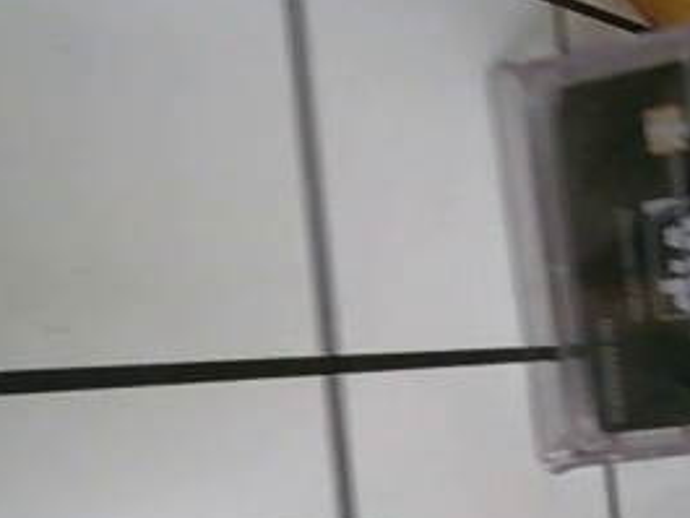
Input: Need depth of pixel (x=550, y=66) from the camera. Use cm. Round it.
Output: Approximately 28 centimeters
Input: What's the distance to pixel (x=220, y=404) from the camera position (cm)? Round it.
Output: Approximately 19 centimeters
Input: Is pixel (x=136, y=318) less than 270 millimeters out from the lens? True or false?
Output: True
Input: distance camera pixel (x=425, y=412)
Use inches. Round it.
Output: Approximately 9 inches
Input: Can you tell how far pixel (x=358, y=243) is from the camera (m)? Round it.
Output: Approximately 0.23 meters
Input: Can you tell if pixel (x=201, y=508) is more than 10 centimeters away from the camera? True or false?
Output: True
